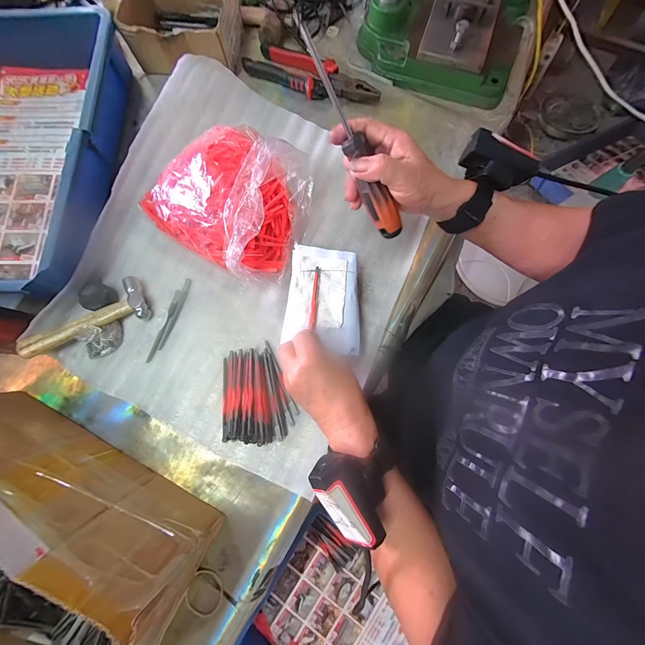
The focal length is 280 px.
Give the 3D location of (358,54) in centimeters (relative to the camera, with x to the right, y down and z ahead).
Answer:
(6.3, -47.5, 49.8)

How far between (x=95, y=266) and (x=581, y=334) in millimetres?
548

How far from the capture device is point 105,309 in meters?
0.373

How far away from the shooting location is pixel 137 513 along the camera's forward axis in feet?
0.910

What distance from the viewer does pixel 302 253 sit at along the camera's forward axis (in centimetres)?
35.5

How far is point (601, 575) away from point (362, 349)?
26.7cm

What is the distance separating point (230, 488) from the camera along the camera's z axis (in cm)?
34.1

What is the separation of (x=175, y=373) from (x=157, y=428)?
2.76 inches

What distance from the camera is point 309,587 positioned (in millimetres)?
552

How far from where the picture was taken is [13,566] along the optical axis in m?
0.201

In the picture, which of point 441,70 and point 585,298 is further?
point 441,70

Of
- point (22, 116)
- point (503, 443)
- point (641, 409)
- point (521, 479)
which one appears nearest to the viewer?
point (641, 409)

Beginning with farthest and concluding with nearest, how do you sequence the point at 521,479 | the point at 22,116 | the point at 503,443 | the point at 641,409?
the point at 22,116
the point at 503,443
the point at 521,479
the point at 641,409

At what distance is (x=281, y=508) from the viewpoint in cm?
33.4

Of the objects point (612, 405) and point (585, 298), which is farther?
point (585, 298)

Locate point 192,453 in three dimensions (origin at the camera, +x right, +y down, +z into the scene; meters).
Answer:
(-0.162, 0.163, 0.350)

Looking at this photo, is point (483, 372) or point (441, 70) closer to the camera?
point (483, 372)

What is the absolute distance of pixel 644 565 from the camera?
4.76 inches

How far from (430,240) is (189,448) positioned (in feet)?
1.390

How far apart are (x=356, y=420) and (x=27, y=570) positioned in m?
0.265

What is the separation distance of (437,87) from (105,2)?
1.963ft

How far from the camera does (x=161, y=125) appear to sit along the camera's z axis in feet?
1.345

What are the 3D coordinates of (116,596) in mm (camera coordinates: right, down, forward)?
(-150, 200, 205)
